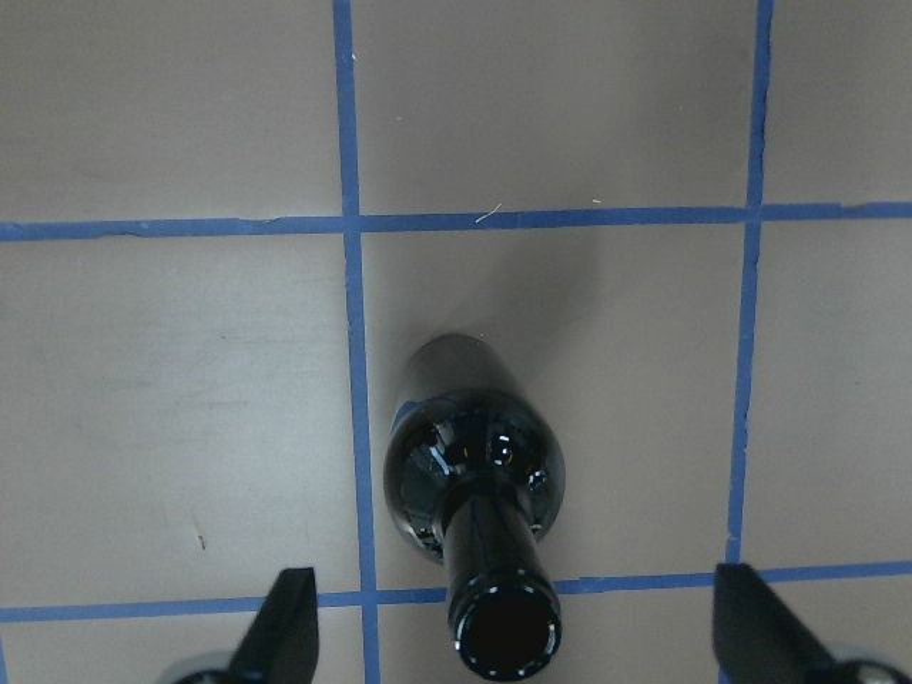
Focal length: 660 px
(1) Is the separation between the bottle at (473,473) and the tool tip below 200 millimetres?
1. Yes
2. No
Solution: 1
